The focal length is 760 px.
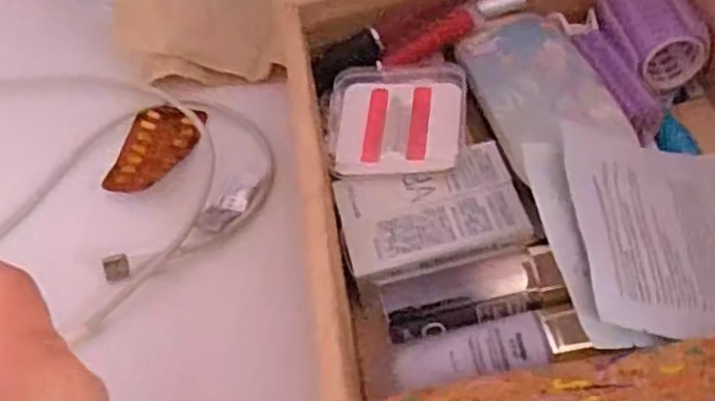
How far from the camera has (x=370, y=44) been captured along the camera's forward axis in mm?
446

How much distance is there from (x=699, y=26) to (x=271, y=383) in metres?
0.297

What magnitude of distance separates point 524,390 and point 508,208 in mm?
103

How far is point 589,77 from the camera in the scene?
0.387 meters

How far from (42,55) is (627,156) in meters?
0.421

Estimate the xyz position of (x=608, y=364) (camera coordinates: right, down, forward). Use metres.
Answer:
(0.102, 0.067, 0.306)

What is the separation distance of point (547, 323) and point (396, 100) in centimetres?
15.5

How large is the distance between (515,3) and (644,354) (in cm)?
22.5

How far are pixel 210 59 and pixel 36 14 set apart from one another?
6.52 inches

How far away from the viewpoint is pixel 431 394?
1.000 feet

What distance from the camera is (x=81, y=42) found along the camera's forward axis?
0.560 metres

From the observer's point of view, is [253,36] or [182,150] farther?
[253,36]

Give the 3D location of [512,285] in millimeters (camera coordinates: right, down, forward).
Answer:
(71, 39, 349)

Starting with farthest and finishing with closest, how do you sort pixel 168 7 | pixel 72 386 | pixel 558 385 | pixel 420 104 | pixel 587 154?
pixel 168 7 > pixel 420 104 > pixel 587 154 > pixel 558 385 > pixel 72 386

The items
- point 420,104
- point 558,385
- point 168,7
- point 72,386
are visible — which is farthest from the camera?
point 168,7

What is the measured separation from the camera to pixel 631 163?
0.358 meters

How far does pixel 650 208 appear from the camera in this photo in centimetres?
34.5

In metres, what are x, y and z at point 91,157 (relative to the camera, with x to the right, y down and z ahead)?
(-0.156, -0.025, 0.450)

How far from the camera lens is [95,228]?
0.406 m

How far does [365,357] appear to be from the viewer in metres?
0.341

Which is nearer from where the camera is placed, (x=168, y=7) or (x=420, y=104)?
(x=420, y=104)

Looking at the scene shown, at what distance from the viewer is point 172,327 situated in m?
0.372

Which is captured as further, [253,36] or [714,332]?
[253,36]
